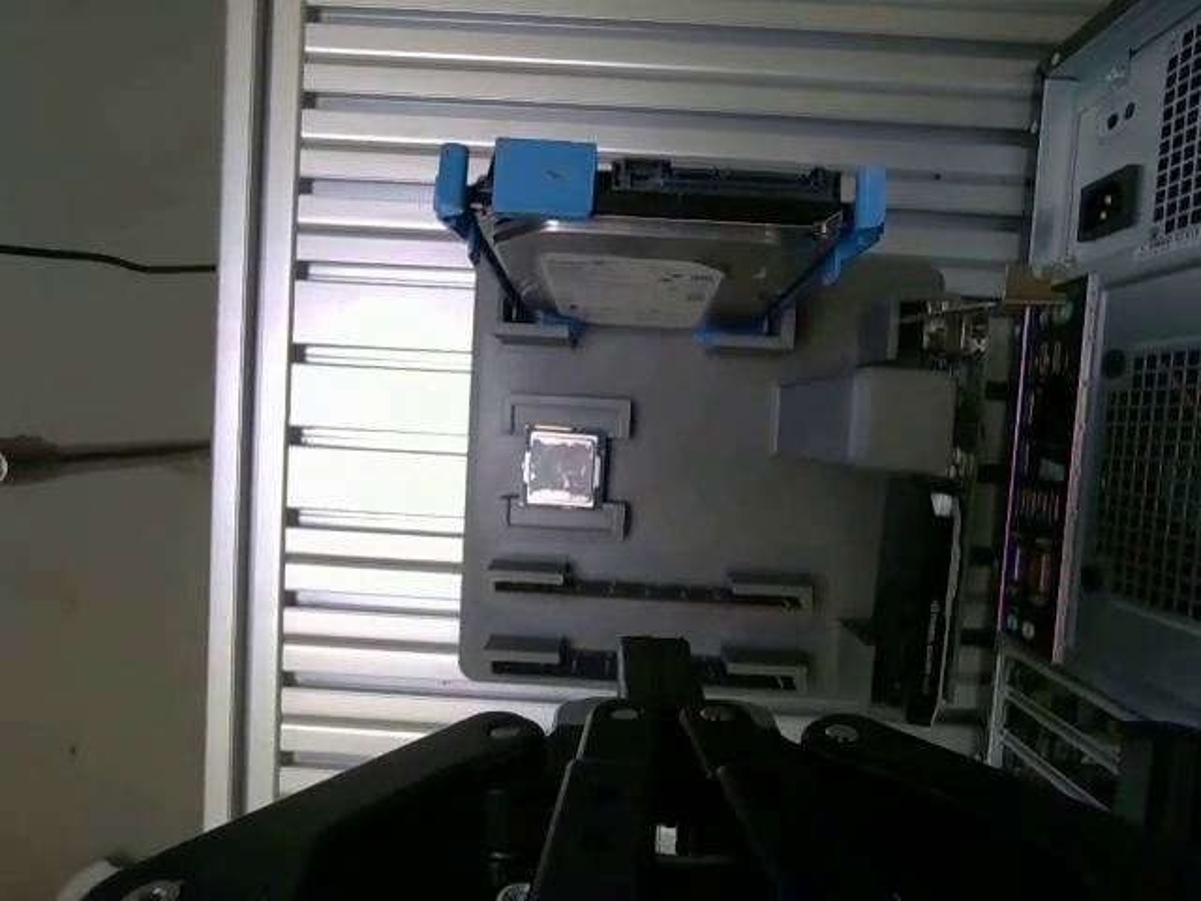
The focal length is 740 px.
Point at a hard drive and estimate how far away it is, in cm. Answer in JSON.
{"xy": [627, 282], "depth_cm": 25.1}
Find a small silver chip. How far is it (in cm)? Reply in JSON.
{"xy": [560, 468], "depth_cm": 33.3}
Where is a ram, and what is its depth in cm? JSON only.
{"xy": [648, 586], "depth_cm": 34.6}
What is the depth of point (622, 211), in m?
0.194
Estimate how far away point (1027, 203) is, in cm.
34.2
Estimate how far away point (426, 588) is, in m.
0.356
